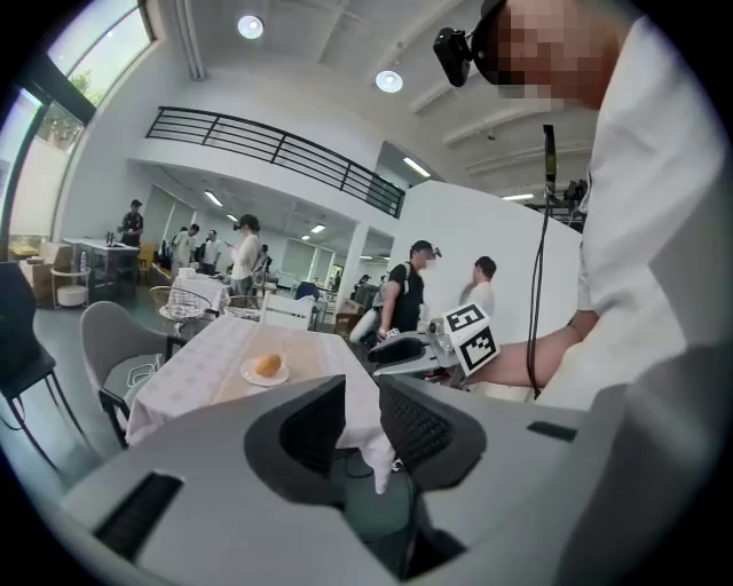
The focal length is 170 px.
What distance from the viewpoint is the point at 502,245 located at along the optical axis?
6.689 feet

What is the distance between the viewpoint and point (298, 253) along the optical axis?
592.7 cm

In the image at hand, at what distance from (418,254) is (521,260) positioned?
159.5 cm

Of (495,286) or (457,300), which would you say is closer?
(495,286)

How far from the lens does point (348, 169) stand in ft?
11.127

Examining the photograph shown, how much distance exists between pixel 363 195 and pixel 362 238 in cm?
112.1

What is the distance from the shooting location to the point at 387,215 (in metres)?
3.985

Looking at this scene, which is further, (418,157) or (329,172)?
(418,157)

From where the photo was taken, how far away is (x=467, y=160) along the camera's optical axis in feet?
15.583

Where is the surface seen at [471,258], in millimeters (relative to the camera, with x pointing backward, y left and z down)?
(-2423, -1645, -521)

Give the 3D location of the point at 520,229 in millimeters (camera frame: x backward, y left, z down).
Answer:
(-1828, -2130, -855)

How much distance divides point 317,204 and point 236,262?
2108mm

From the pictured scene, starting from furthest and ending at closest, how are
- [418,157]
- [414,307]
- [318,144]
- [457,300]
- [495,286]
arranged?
[418,157] → [318,144] → [457,300] → [495,286] → [414,307]

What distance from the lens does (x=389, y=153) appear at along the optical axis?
4.479m

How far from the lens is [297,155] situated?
9.233 ft

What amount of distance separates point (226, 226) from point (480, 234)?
25.800 ft

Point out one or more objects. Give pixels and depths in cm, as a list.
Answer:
- food (267, 364): 46.2 cm

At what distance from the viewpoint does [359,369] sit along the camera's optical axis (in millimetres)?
715
